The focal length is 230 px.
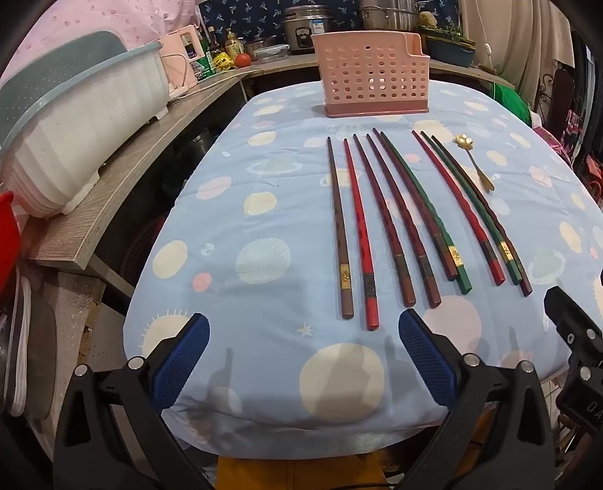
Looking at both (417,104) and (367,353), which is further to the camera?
(417,104)

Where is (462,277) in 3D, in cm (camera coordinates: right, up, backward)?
(11.7, -2.4, -13.8)

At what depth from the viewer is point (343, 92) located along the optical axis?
300mm

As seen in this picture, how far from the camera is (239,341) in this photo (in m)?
0.148

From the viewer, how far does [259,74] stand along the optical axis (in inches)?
24.56

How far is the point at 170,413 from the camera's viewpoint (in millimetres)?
116

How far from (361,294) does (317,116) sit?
31.4cm

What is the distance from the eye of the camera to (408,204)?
19.6cm

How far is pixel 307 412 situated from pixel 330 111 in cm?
38.7

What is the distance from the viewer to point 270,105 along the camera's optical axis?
0.434 metres

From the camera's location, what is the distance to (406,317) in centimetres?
10.5

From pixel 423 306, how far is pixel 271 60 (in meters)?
1.034

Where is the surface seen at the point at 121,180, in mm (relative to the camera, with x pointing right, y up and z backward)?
(-227, 80, -217)

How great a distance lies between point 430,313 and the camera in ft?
0.441

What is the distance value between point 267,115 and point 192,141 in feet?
0.981

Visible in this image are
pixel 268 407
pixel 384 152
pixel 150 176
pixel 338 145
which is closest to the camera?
pixel 268 407

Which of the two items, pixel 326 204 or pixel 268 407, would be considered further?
pixel 326 204
